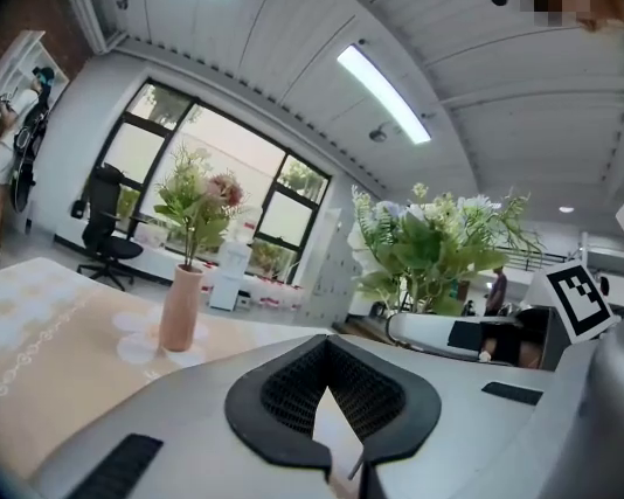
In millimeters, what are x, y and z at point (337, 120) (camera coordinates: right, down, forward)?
(334, -1812, 2139)

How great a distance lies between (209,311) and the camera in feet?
5.993

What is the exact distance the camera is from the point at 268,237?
285.6cm

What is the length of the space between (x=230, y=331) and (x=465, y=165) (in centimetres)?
291.7

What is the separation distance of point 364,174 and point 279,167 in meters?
1.566

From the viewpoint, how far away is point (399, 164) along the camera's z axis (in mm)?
2501

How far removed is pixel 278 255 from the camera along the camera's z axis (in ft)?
9.801

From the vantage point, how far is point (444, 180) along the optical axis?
2285 mm

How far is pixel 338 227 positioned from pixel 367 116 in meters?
1.567

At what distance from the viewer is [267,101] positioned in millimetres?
2051

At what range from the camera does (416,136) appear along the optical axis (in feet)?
4.788

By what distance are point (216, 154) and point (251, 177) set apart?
618 mm

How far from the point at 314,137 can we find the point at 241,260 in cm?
215.7

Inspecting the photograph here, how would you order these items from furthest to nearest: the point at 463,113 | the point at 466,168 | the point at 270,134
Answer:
1. the point at 270,134
2. the point at 466,168
3. the point at 463,113

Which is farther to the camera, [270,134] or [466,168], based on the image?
[270,134]

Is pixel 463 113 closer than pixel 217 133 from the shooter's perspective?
Yes

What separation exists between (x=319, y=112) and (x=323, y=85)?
0.467m

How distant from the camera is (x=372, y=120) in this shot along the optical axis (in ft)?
6.215

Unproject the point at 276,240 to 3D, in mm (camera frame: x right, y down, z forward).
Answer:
(-597, -157, 2927)

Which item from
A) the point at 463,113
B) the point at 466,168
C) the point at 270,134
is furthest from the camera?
the point at 270,134

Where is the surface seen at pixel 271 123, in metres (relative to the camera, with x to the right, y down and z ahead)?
(-0.612, -1.858, 2.254)

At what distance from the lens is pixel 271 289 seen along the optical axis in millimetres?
2425

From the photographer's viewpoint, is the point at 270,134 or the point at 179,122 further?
the point at 270,134
